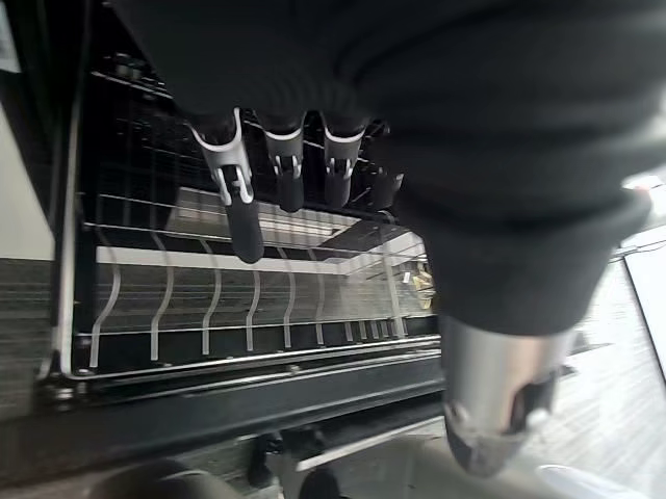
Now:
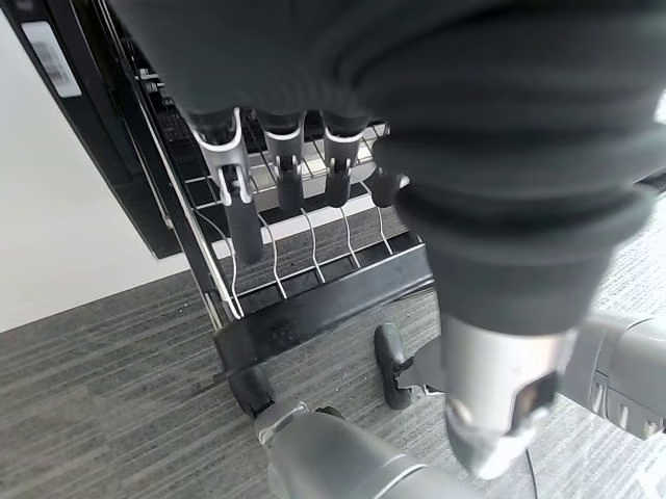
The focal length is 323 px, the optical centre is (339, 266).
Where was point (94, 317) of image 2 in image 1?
out of view
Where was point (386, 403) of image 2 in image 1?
[246, 477]
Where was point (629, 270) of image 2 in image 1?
hidden
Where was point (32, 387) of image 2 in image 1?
out of view
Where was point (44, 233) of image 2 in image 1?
out of view
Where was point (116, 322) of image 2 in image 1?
out of view
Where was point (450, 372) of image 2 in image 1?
on the gripper
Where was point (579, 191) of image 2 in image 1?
on the gripper
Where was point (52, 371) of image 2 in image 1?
out of view
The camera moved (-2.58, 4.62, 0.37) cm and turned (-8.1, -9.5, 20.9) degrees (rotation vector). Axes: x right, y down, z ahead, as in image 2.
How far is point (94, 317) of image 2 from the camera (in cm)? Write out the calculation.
Same point in image 1: out of view, so can't triangulate
Depth by eye ≈ 62.9 cm
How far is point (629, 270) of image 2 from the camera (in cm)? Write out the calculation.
Same point in image 1: hidden, so can't triangulate
Depth by eye ≈ 112.8 cm
